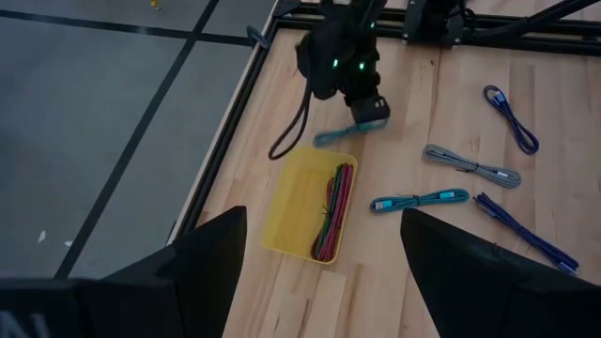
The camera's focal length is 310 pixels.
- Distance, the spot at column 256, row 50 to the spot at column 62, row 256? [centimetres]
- about 156.2 centimetres
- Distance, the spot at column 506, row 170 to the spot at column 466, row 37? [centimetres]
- about 32.2 centimetres
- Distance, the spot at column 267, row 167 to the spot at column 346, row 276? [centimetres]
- about 25.3 centimetres
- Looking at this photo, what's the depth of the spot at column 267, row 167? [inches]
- about 23.8 inches
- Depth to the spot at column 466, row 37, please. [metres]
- about 0.663 metres
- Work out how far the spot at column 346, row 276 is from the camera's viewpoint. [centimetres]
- about 50.4 centimetres
